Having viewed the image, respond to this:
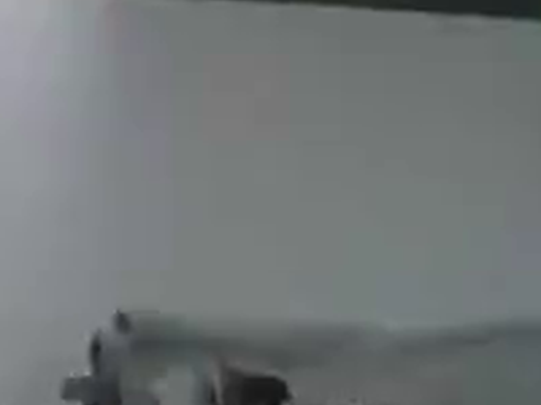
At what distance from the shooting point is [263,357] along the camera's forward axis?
10.75 inches

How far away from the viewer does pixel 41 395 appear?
24.9 cm

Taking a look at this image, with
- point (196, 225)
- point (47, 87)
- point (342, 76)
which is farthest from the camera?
point (342, 76)

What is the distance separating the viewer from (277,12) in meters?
0.62

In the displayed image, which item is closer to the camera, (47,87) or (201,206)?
(201,206)

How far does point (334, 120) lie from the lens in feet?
1.53

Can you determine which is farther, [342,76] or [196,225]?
[342,76]

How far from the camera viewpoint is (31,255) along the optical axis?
310 millimetres

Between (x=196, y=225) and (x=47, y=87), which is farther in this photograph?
(x=47, y=87)

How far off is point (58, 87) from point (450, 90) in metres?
0.23

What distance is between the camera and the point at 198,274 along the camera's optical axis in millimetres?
316

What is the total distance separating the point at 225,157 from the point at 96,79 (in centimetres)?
10.4

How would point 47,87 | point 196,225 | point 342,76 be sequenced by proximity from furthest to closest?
point 342,76 > point 47,87 > point 196,225

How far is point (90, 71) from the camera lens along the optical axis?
1.543 ft

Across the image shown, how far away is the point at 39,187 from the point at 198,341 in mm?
122

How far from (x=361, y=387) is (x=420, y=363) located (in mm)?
26

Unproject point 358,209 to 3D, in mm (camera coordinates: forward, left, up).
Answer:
(383, -35, -3)

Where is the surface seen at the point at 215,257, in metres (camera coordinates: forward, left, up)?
(0.328, 0.021, -0.020)

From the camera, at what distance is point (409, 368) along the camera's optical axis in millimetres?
283

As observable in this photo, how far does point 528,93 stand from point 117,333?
0.36 meters

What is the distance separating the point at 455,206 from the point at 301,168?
6.7 centimetres

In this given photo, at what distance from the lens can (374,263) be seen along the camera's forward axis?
1.136 ft

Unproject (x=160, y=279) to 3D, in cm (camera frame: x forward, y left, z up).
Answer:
(30.9, 3.9, -2.7)
